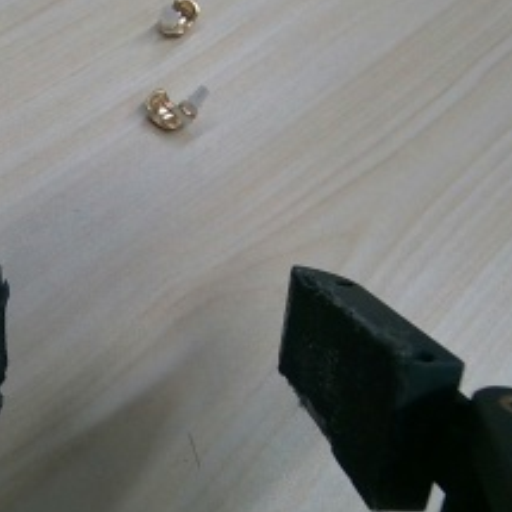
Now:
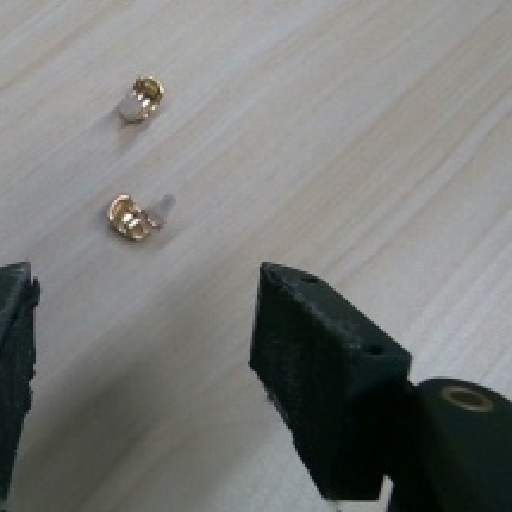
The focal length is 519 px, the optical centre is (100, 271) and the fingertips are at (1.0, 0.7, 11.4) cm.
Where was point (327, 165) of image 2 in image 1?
[343, 85]
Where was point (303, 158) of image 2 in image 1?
[322, 77]
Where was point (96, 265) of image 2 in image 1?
[133, 149]
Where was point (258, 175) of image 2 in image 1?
[281, 88]
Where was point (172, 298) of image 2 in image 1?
[200, 182]
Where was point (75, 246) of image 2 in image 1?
[113, 133]
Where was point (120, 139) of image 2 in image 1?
[156, 51]
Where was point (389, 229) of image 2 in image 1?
[398, 141]
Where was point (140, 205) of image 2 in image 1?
[174, 102]
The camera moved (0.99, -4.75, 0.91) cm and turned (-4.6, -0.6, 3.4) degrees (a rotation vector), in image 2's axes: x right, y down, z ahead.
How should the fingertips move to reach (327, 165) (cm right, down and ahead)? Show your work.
In image 1: (343, 85)
Lens distortion: small
Without the rotation = (343, 85) rotated by (4.6, 0.6, -3.4) degrees = (345, 20)
Shift in y = 20 - 165 = -145 px
Pixels from centre = 20 - 271 = -251 px
Depth = (focal length * move down - pixels from centre * move ahead) / shift = (519 * (-4.75) - (-251) * 0.91) / (-145) = (-2465.25 - (-228.41)) / (-145) = -2236.84 / (-145) = 15.4 cm
Right of the camera = (x - centre x) * depth / focal length = (327 - 100) * 15.4 / 519 = 6.7 cm
Down from the camera = (y - centre y) * depth / focal length = (165 - 271) * 15.4 / 519 = -3.1 cm
From the fingertips = (right, down, depth) - fingertips = (6.7, -3.1, 15.4) - (1.0, 0.7, 11.4) = (5.7, -3.8, 4.0) cm
Between the fingers? no
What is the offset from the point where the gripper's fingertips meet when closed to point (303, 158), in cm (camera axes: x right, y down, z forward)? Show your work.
In image 1: (322, 77)
Lens distortion: small
Without the rotation = (322, 77) rotated by (4.6, 0.6, -3.4) degrees = (323, 13)
Shift in y = 13 - 158 = -145 px
Pixels from centre = 13 - 271 = -258 px
Depth = (focal length * move down - pixels from centre * move ahead) / shift = (519 * (-4.75) - (-258) * 0.91) / (-145) = (-2465.25 - (-234.78)) / (-145) = -2230.47 / (-145) = 15.4 cm
Right of the camera = (x - centre x) * depth / focal length = (303 - 100) * 15.4 / 519 = 6.0 cm
Down from the camera = (y - centre y) * depth / focal length = (158 - 271) * 15.4 / 519 = -3.4 cm
From the fingertips = (right, down, depth) - fingertips = (6.0, -3.4, 15.4) - (1.0, 0.7, 11.4) = (5.0, -4.1, 4.0) cm
Between the fingers? no
